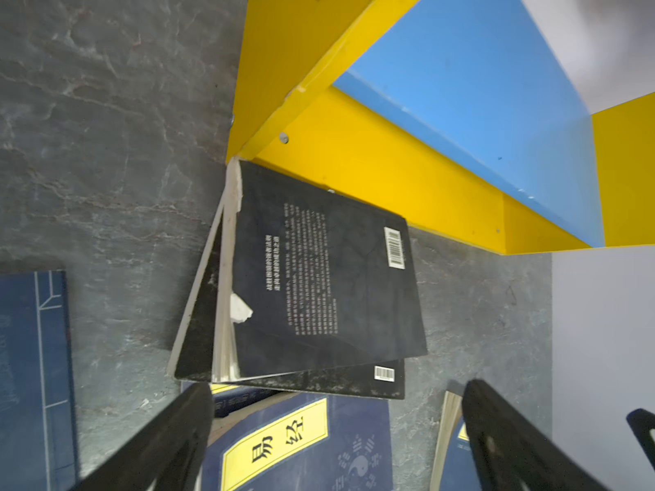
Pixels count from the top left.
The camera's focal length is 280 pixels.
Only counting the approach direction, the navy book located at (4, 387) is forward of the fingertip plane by 0.03 metres.
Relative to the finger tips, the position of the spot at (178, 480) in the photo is lower.
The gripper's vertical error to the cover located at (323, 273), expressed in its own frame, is 0.04 metres down.
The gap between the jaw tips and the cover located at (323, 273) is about 0.14 metres.
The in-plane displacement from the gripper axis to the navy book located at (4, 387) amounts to 0.16 metres to the left and 0.04 metres down.
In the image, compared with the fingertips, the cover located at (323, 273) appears higher.
